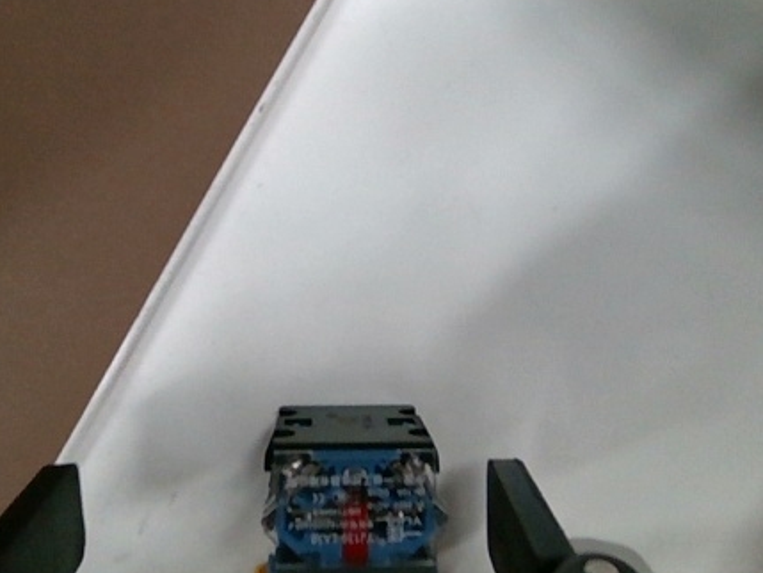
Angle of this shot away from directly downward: 7°
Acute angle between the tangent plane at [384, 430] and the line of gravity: 6°
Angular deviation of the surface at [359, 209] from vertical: 83°
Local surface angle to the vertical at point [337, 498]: 71°
